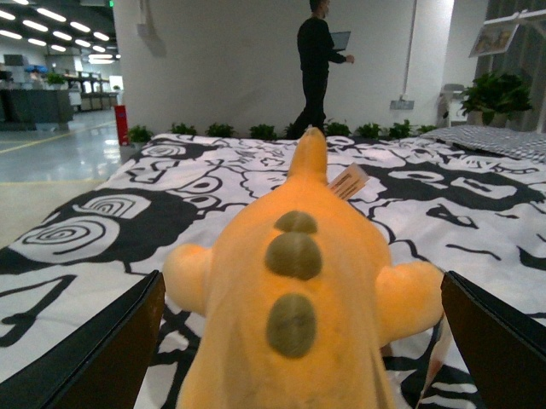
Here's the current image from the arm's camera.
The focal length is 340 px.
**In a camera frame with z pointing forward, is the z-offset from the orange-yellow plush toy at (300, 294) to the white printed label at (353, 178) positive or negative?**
positive

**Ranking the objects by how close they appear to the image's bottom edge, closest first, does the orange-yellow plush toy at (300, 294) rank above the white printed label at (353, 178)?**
yes

